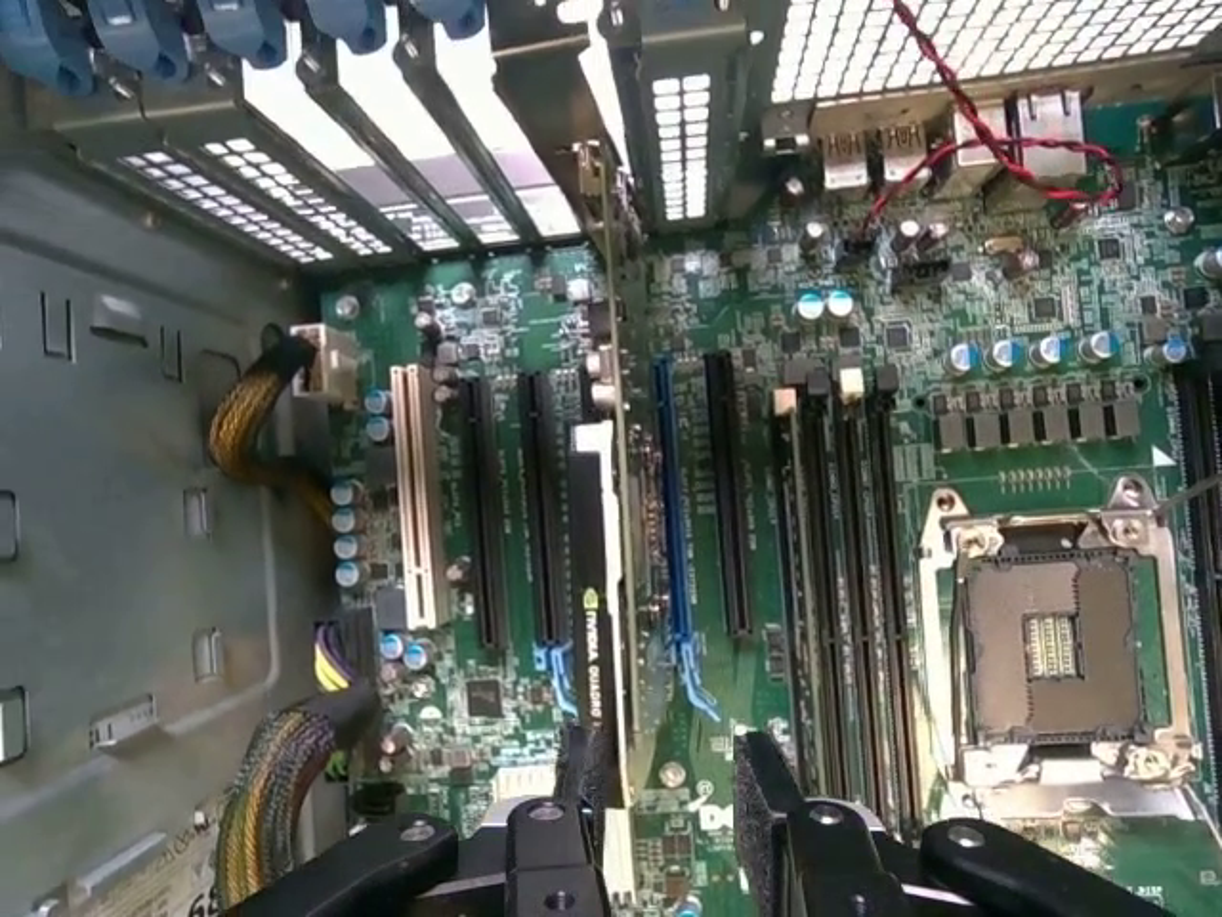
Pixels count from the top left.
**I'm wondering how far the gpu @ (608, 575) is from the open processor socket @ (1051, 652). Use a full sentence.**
The open processor socket @ (1051, 652) and the gpu @ (608, 575) are 155 millimetres apart.

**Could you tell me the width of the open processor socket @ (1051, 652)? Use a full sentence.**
The true width of the open processor socket @ (1051, 652) is 77 millimetres.

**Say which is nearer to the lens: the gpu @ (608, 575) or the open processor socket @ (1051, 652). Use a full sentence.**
Of the open processor socket @ (1051, 652) and the gpu @ (608, 575), the one nearer the lens is the gpu.

